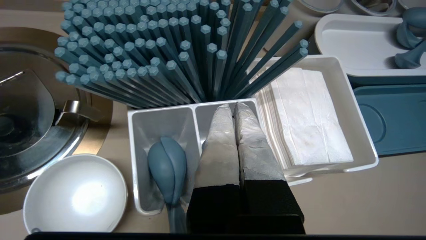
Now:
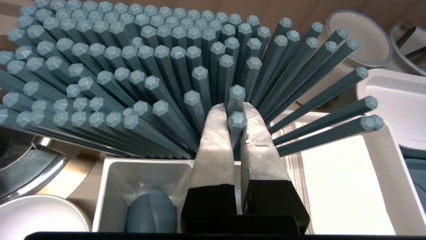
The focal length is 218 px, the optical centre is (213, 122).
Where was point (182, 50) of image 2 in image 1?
[176, 20]
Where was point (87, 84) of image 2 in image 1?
[120, 51]
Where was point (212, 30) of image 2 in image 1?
[193, 3]
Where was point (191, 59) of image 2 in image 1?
[182, 26]
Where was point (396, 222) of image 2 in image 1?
[345, 130]
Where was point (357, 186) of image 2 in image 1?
[317, 109]
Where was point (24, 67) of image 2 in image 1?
[77, 45]
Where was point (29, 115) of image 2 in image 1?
[88, 76]
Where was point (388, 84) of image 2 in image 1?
[342, 26]
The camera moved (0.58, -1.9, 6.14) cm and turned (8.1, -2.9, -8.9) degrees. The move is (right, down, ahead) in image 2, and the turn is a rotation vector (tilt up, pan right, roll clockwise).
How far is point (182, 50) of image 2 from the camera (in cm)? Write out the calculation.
Same point in image 1: (176, 20)
Lens distortion: small
Corrected for the turn = (176, 20) rotated by (-8.1, 2.9, 8.9) degrees = (202, 52)
Shift in x = 202 - 182 = 20 px
Pixels from centre = 202 - 213 = -11 px
Depth = (focal length × move right - pixels from centre × move ahead) / shift = (218 × 0.58 - (-11) × 6.14) / 20 = (126.44 - (-67.54)) / 20 = 193.98 / 20 = 9.7 cm
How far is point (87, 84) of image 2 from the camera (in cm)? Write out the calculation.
Same point in image 1: (120, 51)
Lens distortion: small
Corrected for the turn = (120, 51) rotated by (-8.1, 2.9, 8.9) degrees = (145, 73)
Shift in x = 145 - 87 = 58 px
Pixels from centre = 145 - 213 = -68 px
Depth = (focal length × move right - pixels from centre × move ahead) / shift = (218 × 0.58 - (-68) × 6.14) / 58 = (126.44 - (-417.52)) / 58 = 543.96 / 58 = 9.4 cm
